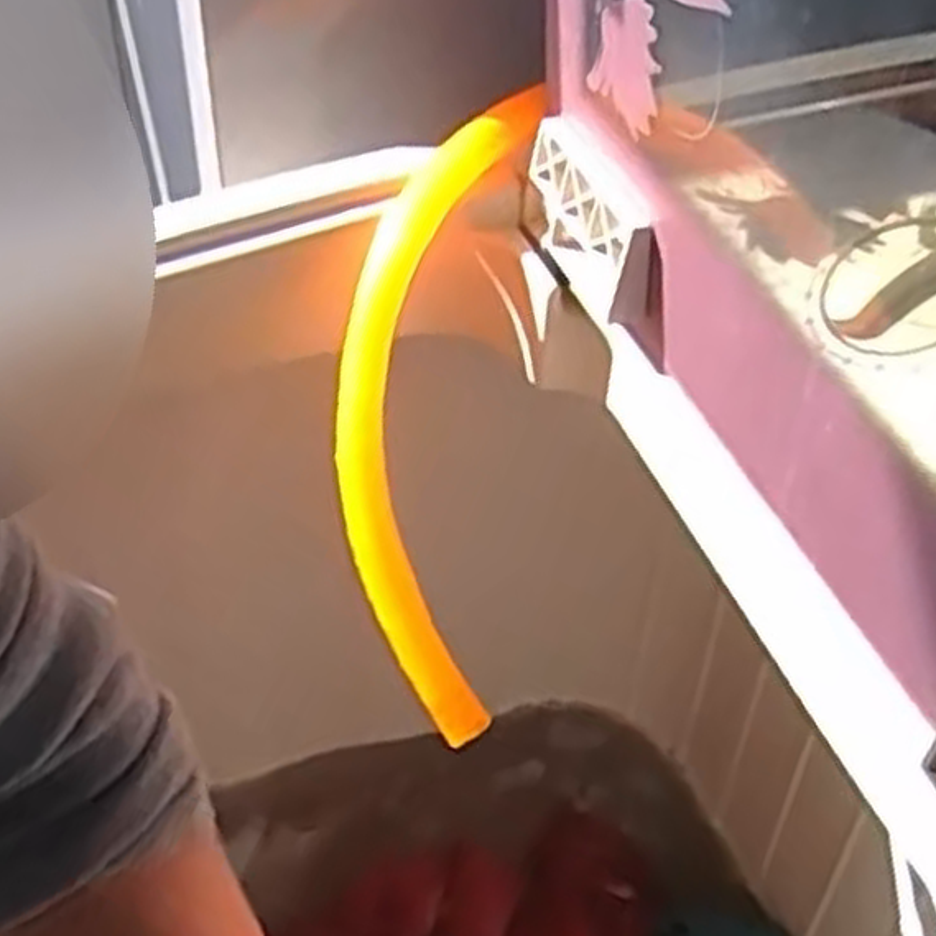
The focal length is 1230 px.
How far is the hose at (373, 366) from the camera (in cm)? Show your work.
Endpoints: (517, 93), (455, 747)
Physical size ~ 29.3 cm
Size in the image = sqrt((517 - 455)**2 + (747 - 93)**2) = 657 px
Distance from the camera = focal length * physical size / size in the image = 1230 * 29.3 / 657 = 54.9 cm
